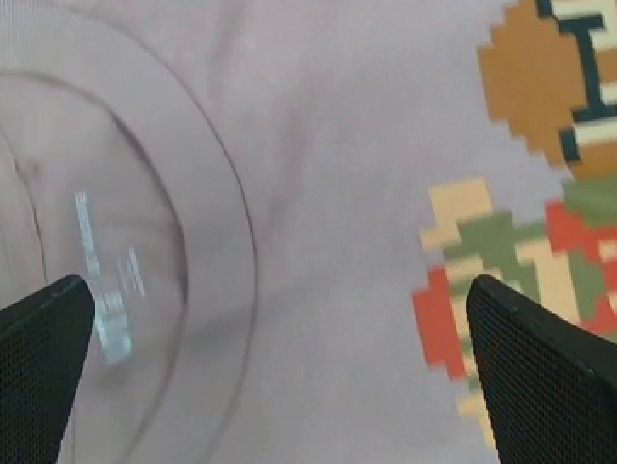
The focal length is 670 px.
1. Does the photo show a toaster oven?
no
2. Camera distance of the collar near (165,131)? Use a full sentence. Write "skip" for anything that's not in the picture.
In this image, the depth of the collar near (165,131) is roughly 21.3 centimetres.
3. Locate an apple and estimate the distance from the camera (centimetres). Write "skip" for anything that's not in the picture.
skip
